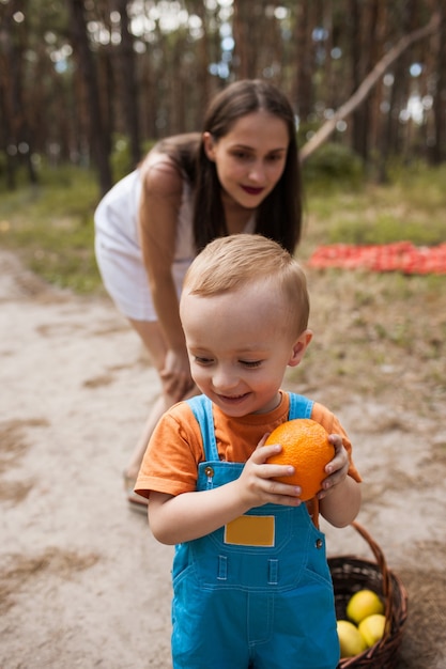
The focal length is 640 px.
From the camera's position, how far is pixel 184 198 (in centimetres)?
247

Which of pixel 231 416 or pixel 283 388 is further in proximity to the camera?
pixel 283 388

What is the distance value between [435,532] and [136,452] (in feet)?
4.31

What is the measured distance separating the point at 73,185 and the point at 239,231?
14.9m

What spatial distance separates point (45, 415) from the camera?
3.81 m

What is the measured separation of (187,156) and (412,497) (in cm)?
173

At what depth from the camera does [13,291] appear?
7.24 meters

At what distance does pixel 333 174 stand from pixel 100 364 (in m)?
8.33

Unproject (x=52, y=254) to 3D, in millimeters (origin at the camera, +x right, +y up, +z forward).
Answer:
(-2373, 1112, 8906)

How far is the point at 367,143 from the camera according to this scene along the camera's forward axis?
13.9 meters

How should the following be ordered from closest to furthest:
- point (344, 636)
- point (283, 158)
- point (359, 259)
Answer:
point (344, 636), point (283, 158), point (359, 259)

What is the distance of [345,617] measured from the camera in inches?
85.2

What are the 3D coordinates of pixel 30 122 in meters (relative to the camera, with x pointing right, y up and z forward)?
(-6.78, 7.47, 22.47)

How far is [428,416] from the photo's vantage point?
3.53 meters

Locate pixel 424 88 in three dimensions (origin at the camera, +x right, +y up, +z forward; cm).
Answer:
(505, 619, 1602)

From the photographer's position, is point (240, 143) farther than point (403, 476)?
No

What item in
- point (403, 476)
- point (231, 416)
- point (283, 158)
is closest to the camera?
point (231, 416)

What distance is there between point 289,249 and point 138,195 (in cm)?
68

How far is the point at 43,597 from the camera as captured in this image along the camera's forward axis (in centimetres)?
227

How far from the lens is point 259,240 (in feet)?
4.63

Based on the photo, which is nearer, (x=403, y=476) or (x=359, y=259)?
(x=403, y=476)

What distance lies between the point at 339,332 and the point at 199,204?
2.66m

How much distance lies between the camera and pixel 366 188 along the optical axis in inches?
439
